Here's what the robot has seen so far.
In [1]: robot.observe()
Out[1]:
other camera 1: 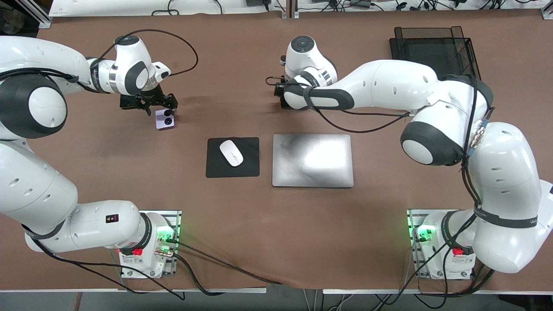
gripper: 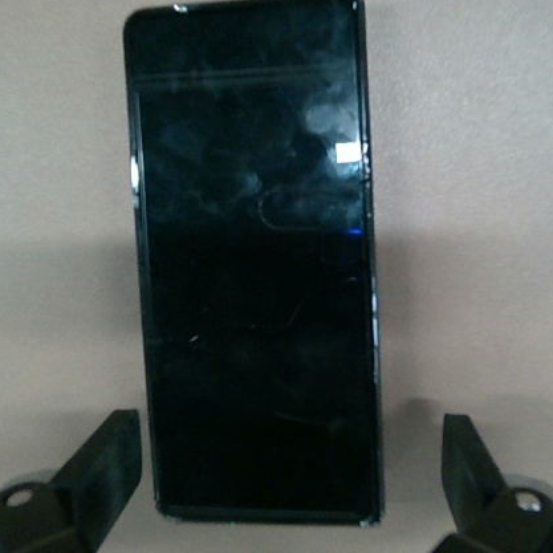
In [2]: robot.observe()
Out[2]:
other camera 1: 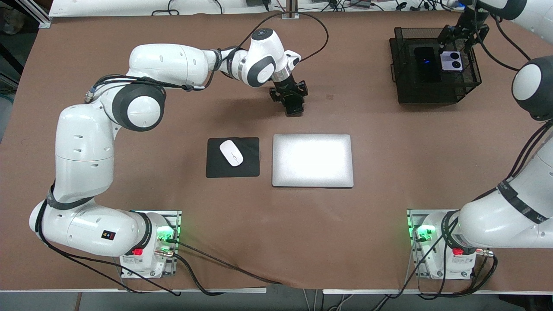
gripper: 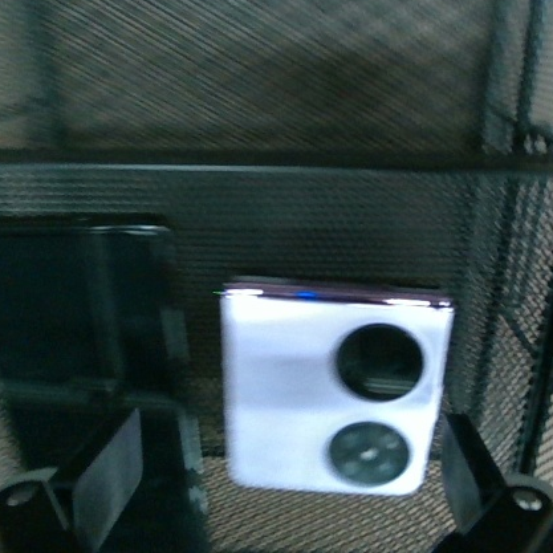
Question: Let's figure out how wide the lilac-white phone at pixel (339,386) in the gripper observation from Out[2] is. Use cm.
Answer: 7.8 cm

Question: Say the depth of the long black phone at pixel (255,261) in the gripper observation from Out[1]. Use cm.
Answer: 13.3 cm

